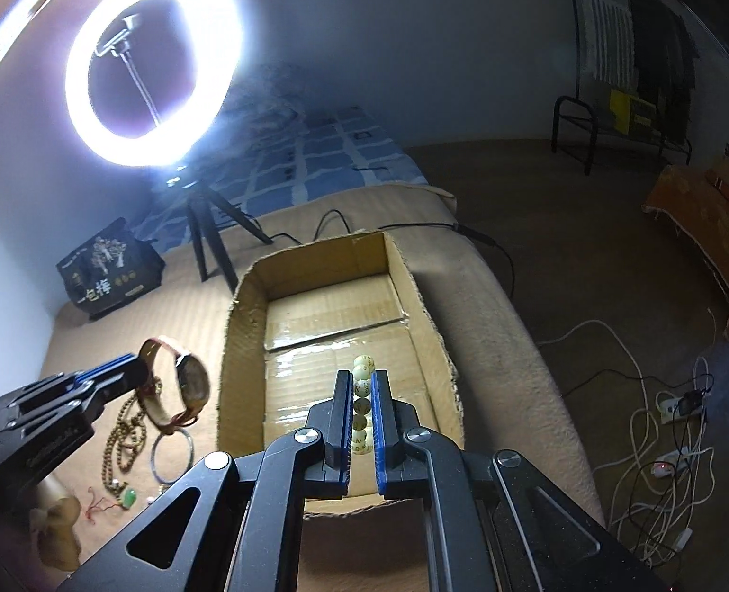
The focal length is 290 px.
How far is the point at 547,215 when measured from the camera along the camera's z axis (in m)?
0.93

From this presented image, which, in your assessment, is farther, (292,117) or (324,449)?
(292,117)

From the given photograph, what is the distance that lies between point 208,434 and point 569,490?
0.35 m

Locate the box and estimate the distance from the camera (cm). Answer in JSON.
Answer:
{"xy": [240, 320], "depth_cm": 28.1}

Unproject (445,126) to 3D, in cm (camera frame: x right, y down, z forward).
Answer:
(45.9, -96.1, 140.9)

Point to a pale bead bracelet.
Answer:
(363, 401)

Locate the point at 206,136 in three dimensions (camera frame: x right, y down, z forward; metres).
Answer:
(-0.588, -0.603, 0.859)

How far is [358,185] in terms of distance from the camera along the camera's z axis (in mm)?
567

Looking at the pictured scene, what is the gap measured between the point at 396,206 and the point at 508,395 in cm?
34.6

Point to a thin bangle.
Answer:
[171,458]

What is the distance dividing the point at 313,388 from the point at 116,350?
15.19 inches

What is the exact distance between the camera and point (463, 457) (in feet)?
0.22

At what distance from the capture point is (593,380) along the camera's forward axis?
1.625ft

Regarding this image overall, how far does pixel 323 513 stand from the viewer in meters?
0.14

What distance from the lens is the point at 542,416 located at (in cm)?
21.5

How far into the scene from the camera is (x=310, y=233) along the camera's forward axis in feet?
1.49

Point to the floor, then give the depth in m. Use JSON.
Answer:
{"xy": [561, 426], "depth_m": 0.203}

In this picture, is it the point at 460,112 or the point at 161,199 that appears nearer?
the point at 161,199

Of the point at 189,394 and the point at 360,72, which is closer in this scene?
the point at 189,394

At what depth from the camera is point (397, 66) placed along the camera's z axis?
114.0cm

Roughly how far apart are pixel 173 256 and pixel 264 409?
435mm
